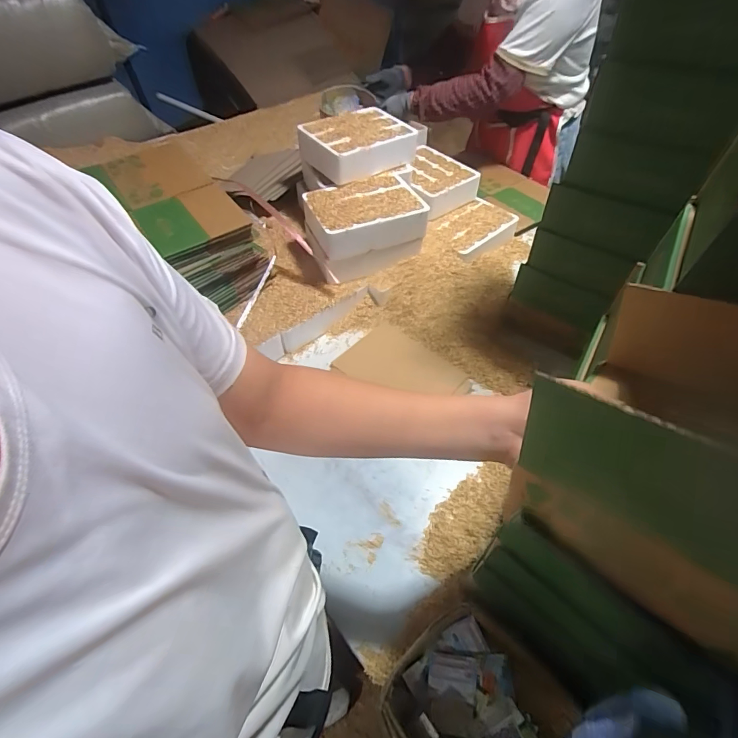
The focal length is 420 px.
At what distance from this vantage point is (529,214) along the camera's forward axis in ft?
4.260

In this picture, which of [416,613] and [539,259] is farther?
[539,259]

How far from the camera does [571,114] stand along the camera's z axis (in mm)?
1342

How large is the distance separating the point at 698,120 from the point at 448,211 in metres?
0.671

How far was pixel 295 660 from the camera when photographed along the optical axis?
367 mm

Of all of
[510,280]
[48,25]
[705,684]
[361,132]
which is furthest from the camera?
[48,25]

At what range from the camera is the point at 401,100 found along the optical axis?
1275 mm

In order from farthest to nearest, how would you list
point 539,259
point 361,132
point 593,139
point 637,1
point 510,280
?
point 510,280, point 361,132, point 539,259, point 593,139, point 637,1

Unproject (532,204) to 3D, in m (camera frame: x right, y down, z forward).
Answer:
(0.516, -0.520, 1.322)

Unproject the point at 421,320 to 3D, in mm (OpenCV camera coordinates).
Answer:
(123, -115, 985)

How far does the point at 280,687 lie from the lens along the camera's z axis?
34.6 centimetres

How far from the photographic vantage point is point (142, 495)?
0.773 ft

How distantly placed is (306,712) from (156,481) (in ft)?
1.135

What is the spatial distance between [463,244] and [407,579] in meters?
0.812

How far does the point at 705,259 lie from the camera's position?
34.2 centimetres

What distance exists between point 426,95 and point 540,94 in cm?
36.3

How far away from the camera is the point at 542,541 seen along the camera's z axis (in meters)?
0.371

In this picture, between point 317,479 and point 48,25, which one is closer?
point 317,479

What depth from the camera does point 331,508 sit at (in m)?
0.726

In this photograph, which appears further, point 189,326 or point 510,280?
point 510,280

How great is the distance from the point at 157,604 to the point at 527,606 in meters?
0.421

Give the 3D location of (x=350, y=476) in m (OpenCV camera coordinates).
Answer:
(-0.034, 0.199, 0.775)

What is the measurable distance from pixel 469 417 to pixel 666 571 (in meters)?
0.183
